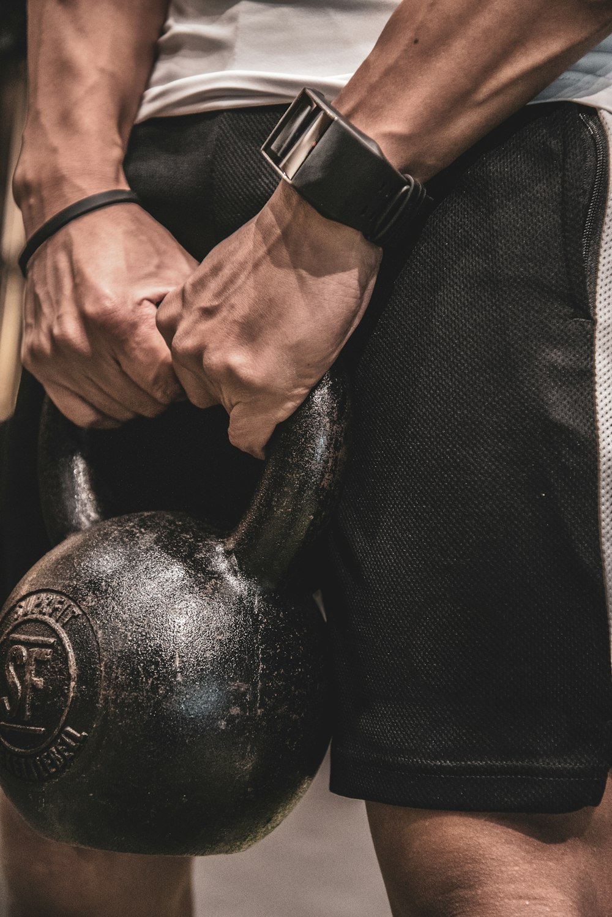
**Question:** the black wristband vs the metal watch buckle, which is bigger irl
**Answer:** the black wristband

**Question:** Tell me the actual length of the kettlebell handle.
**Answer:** 15.2 centimeters

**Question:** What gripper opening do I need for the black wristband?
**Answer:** 0.8 centimeters

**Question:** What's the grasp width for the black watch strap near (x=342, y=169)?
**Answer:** 4.1 centimeters

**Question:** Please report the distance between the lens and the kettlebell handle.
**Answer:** 54.5 centimeters

